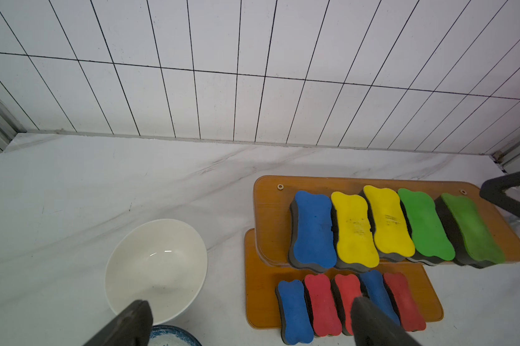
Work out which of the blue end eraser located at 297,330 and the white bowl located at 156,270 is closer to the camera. the blue end eraser
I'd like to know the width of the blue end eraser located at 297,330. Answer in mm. 34 mm
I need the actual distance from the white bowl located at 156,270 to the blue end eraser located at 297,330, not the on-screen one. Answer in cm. 20.1 cm
